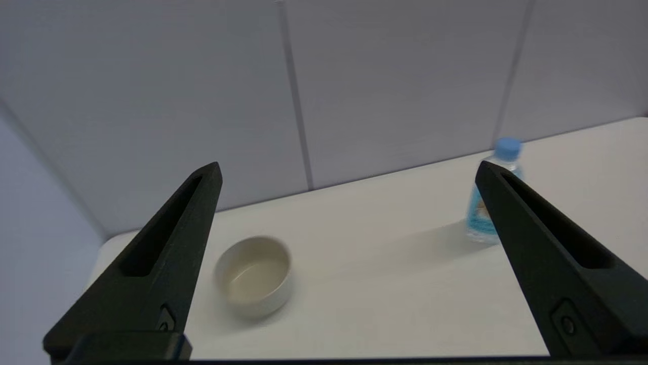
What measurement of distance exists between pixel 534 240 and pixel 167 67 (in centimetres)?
51.4

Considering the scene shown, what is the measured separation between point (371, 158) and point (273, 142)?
0.20 m

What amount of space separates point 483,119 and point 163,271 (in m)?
0.70

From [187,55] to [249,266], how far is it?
33.2 cm

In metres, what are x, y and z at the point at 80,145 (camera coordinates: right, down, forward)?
(-0.394, -0.066, 0.511)

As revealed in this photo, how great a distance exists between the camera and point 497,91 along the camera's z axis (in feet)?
2.05

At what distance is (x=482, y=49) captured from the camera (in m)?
0.56

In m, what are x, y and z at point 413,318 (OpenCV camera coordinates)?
(0.116, 0.180, 0.446)

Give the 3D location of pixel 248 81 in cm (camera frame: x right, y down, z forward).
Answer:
(-12.5, -16.4, 50.9)

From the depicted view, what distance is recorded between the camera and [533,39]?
0.57 m

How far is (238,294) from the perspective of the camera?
19.57 inches

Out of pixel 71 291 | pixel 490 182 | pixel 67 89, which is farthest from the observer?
pixel 71 291

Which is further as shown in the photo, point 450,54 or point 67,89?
point 450,54

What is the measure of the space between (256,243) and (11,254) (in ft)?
1.01

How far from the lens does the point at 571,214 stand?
0.55 m

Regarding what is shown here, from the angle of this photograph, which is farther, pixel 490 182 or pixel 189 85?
pixel 189 85

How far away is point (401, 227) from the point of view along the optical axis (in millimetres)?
572

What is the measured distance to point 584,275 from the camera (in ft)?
0.23

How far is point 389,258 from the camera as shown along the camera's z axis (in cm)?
52.6

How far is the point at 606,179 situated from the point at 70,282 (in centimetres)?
94.3

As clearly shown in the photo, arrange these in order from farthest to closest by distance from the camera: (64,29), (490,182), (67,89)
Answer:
(67,89) > (64,29) > (490,182)

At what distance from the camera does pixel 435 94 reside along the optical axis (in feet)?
1.97

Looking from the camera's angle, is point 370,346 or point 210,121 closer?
point 370,346
